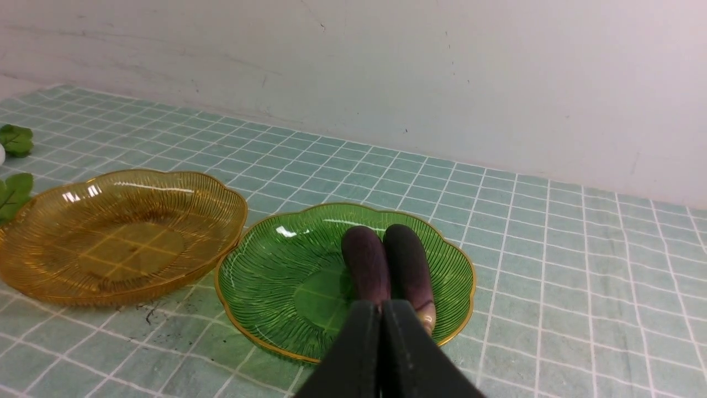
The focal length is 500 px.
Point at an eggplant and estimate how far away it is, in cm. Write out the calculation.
Pixel: (409, 266)
Edge pixels: (396, 283), (430, 275)
Apparent size = √((430 − 396)² + (283 − 275)²) = 35 px
Actual size ≈ 3.5 cm
Depth = focal length × actual size / apparent size = 500 × 3.5 / 35 = 50.0 cm
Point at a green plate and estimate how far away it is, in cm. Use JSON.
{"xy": [283, 282], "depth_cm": 53.1}
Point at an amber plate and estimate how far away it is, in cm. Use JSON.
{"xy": [121, 235], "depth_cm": 58.2}
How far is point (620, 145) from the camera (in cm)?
74.8
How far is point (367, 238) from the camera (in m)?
0.532
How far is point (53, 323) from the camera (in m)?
0.456
